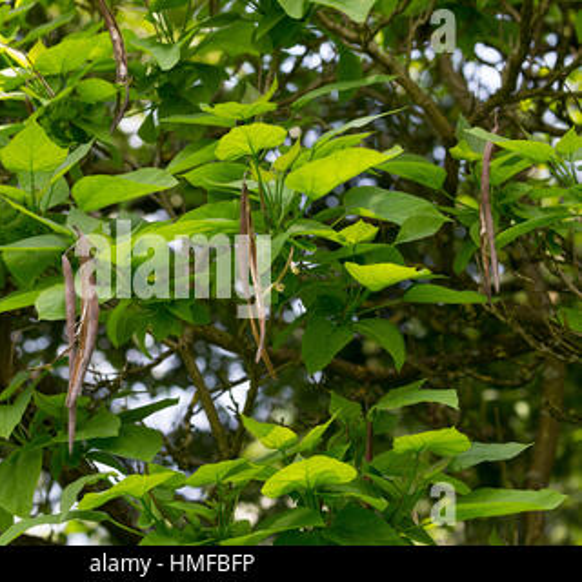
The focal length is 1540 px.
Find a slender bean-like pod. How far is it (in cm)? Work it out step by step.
Position in the image: (488, 226)
Edge pixels: (490, 295), (495, 122)
Apparent span = √((495 - 490)² + (295 - 122)²) = 173 px
True span ≈ 28.0 cm
Distance from the camera = focal length × true span / apparent span = 1540 × 28.0 / 173 = 249.2 cm
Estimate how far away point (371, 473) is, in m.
2.392
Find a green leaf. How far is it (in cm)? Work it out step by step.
Position in the image: (335, 170)
Edge pixels: (288, 186), (399, 148)
Apparent span = √((399 - 288)² + (186 - 148)²) = 117 px
True span ≈ 17.7 cm
Distance from the camera = focal length × true span / apparent span = 1540 × 17.7 / 117 = 233.0 cm
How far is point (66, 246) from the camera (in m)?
2.349
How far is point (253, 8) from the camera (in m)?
2.832
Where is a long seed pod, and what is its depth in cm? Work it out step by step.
Position in the image: (82, 337)
Edge pixels: (71, 451), (86, 239)
Apparent span = √((86 - 71)² + (451 - 239)²) = 213 px
True span ≈ 30.3 cm
Distance from the camera = focal length × true span / apparent span = 1540 × 30.3 / 213 = 219.1 cm
